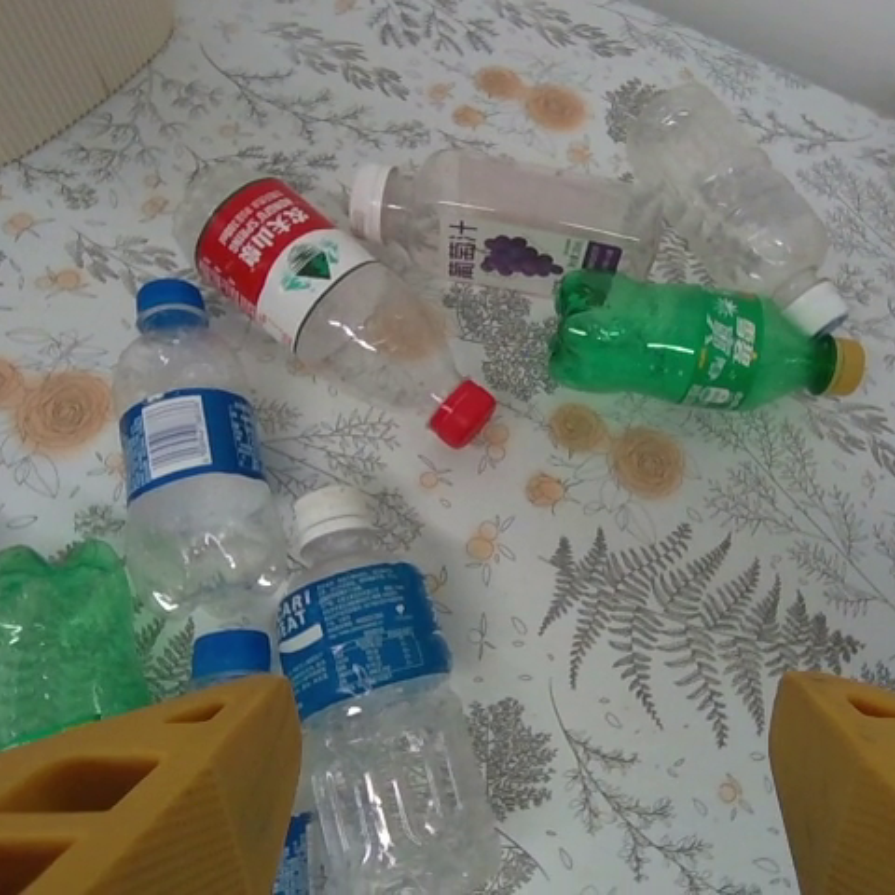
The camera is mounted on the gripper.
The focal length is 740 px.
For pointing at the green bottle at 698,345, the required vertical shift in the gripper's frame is down.
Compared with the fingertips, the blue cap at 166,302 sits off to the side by 17.0 cm to the left.
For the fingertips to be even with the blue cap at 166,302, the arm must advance 26.4 cm.
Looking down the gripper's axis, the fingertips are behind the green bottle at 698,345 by 26.5 cm.
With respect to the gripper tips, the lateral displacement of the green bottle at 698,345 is 7.9 cm to the right.
